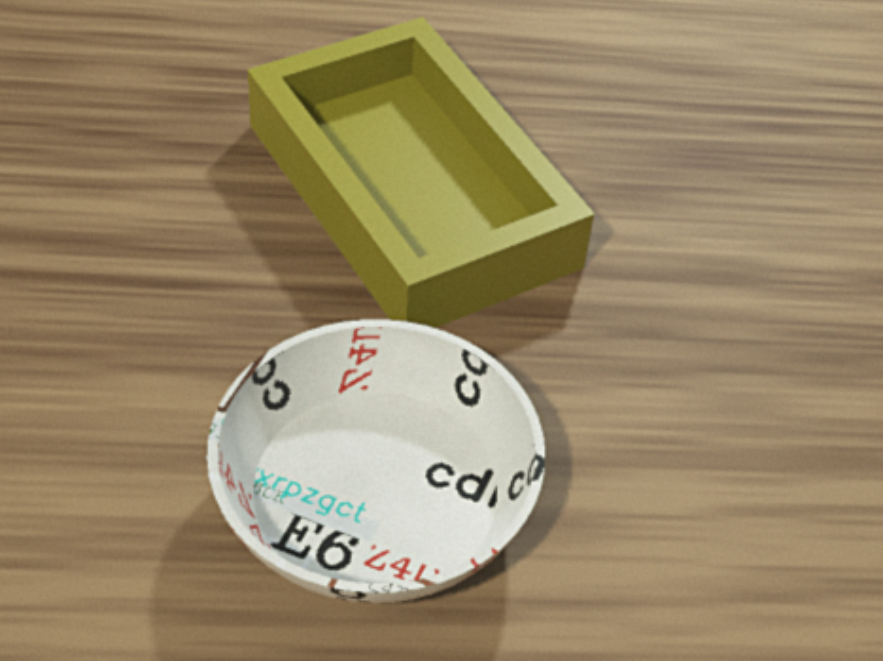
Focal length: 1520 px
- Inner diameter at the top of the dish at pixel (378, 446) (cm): 7
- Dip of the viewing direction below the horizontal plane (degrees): 49
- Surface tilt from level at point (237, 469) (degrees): 63
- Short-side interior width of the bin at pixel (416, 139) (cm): 4
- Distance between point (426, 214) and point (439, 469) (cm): 8
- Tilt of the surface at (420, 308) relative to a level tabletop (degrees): 90
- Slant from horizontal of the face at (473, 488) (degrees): 0
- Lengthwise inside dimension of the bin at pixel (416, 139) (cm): 8
